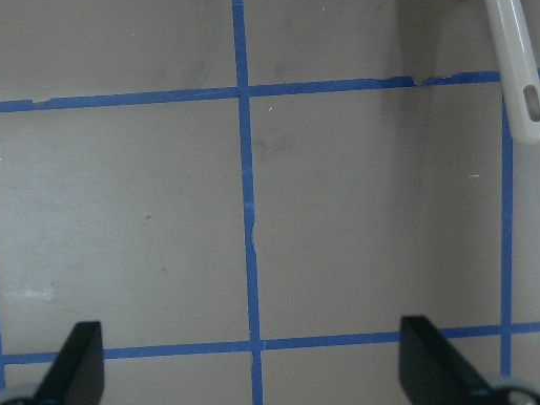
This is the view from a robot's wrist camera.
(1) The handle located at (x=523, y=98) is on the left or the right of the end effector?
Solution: right
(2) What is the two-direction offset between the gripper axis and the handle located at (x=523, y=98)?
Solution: Right: 214 millimetres / up: 79 millimetres.
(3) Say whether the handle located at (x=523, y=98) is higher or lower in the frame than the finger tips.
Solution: Higher.
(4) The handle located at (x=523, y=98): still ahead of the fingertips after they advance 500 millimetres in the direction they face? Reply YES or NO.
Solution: NO.
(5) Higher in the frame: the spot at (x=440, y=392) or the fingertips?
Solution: The fingertips.
